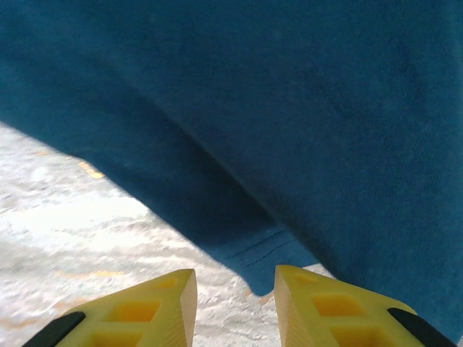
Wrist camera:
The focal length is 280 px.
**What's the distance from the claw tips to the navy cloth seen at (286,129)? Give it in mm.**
54 millimetres

